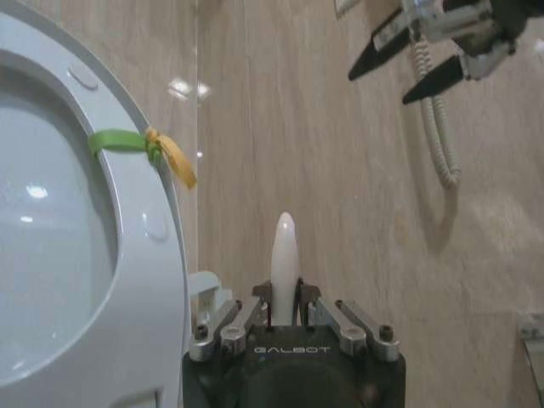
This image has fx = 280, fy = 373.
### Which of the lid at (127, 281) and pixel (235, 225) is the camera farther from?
pixel (235, 225)

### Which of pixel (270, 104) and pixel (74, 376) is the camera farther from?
pixel (270, 104)

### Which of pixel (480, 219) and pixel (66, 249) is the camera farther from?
pixel (480, 219)

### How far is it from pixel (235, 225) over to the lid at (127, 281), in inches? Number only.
17.9

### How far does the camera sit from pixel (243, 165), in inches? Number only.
31.1

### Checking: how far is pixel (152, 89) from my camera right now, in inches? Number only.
33.7

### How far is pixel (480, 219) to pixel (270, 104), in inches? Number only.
20.4

